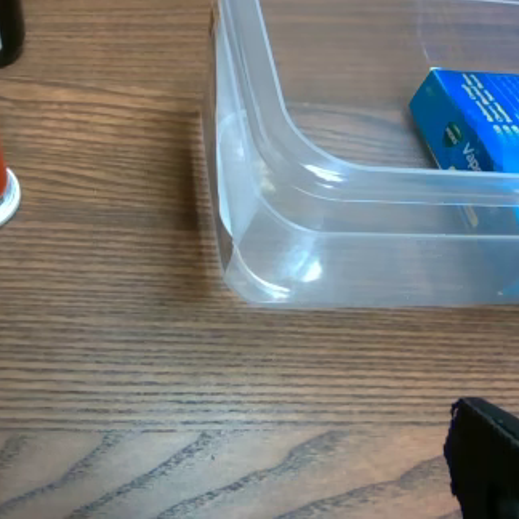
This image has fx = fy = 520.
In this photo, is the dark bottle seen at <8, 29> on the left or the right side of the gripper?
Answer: Left.
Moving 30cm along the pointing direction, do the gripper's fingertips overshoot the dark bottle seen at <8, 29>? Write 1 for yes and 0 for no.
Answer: 1
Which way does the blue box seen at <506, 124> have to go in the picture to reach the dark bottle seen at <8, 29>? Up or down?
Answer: Up.
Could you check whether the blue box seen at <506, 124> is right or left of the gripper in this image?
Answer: Right.
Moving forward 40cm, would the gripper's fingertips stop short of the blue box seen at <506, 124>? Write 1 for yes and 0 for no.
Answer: 0
